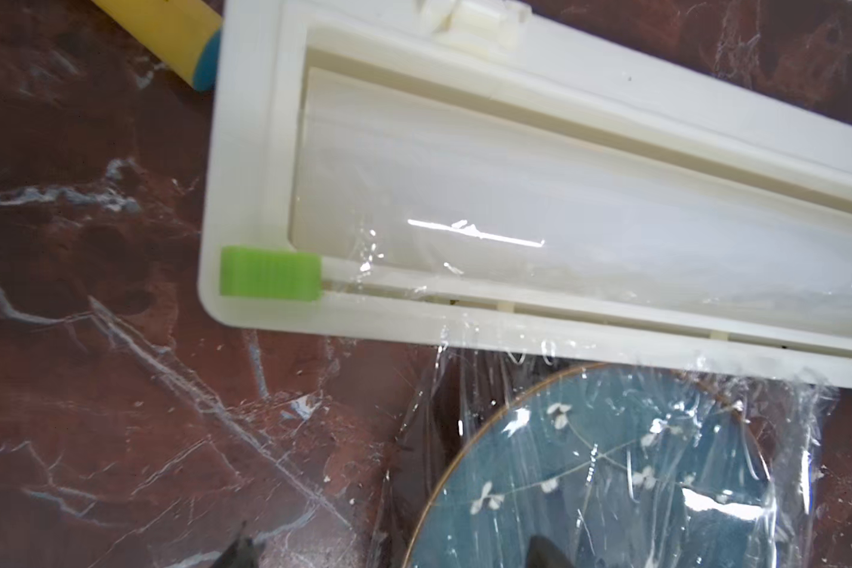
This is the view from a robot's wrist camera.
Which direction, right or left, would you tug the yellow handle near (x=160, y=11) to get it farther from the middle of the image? left
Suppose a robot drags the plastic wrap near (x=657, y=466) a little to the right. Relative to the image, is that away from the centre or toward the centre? away from the centre
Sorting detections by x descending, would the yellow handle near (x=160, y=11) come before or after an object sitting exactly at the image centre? after
